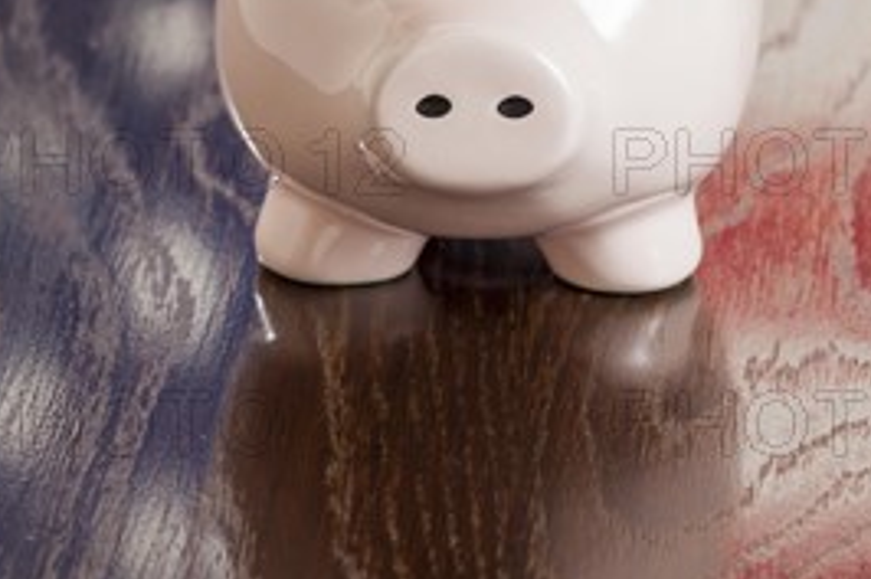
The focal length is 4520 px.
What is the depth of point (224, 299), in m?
0.803
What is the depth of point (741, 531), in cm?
72.5
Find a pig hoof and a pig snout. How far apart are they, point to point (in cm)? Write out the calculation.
Pig hoof: at (329, 243), depth ≈ 80.2 cm
Pig snout: at (473, 116), depth ≈ 75.6 cm
Gap across the image ≈ 3.7 cm
Depth gap = 80.2 − 75.6 = 4.6 cm
Total distance = √(gap across the image² + depth gap²) = √(3.7² + 4.6²) = 5.9 cm
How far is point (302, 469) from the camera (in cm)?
73.9
